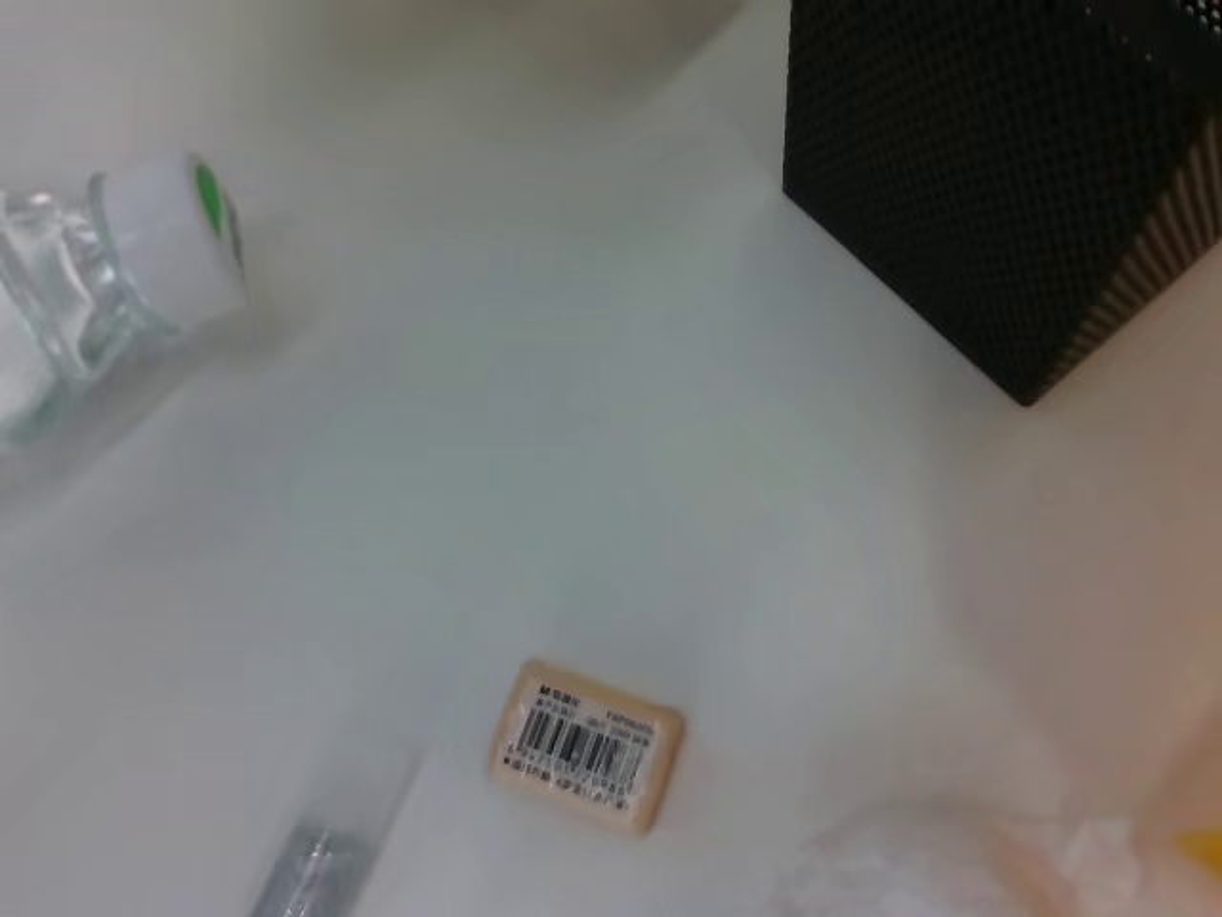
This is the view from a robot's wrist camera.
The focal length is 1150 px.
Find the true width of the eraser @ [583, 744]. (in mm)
22 millimeters.

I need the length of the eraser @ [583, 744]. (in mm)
33 millimeters.

